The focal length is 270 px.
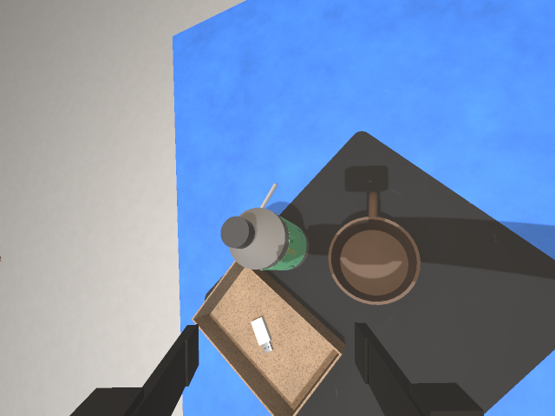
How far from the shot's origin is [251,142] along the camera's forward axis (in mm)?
459

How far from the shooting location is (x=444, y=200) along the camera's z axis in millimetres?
340

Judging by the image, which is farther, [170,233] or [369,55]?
[170,233]

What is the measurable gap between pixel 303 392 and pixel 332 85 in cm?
44.3

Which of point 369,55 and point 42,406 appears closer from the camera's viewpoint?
point 369,55

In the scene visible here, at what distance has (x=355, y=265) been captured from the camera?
1.164 ft

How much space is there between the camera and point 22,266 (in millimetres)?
1837

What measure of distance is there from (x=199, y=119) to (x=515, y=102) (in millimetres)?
479

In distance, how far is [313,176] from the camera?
40.7cm

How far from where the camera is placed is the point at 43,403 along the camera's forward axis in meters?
1.51

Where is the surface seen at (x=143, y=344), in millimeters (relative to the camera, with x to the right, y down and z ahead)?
(-684, 697, 1374)

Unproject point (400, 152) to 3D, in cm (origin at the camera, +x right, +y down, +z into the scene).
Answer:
(16.9, -7.7, 37.2)

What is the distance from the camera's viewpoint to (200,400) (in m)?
0.39

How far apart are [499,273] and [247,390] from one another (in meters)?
0.35

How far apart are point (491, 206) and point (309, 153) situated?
0.24 metres

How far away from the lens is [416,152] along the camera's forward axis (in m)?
0.36

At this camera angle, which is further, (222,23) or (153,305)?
(153,305)

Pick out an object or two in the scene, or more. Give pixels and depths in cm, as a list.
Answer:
- USB stick [262,334]: 36.9 cm
- mug [374,258]: 34.9 cm
- tray [288,333]: 36.6 cm
- bottle [264,241]: 27.0 cm
